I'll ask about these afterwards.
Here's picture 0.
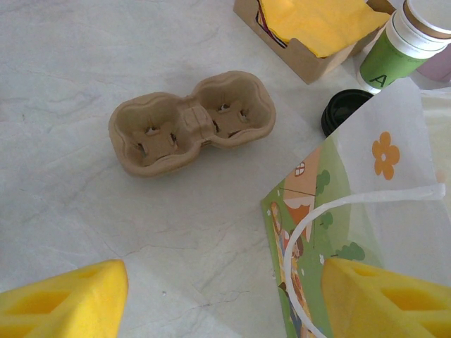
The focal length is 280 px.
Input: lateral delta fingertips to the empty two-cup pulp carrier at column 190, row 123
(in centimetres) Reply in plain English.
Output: For the empty two-cup pulp carrier at column 190, row 123: 3.9 centimeters to the left.
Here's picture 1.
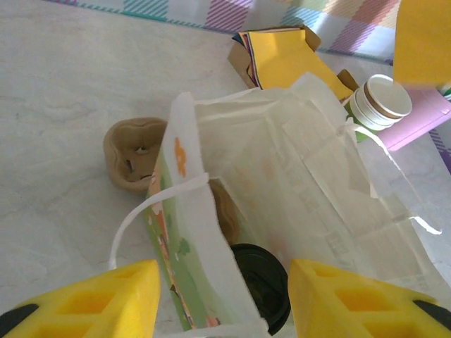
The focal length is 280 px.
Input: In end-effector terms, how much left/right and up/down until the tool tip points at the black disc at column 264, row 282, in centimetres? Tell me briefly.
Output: 4.0 centimeters to the right and 13.5 centimeters down, roughly.
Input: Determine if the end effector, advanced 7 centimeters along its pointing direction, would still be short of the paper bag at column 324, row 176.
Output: yes
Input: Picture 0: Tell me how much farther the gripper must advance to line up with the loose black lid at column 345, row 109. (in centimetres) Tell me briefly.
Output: About 35.5 centimeters along the axis.
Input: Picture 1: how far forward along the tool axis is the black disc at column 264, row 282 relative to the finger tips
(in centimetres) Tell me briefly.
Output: It's 11.8 centimeters.
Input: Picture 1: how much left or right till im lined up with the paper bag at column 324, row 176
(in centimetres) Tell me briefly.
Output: Something like 8.7 centimeters to the right.
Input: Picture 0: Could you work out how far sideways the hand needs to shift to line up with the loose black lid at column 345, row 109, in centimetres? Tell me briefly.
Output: It's 19.2 centimeters to the right.
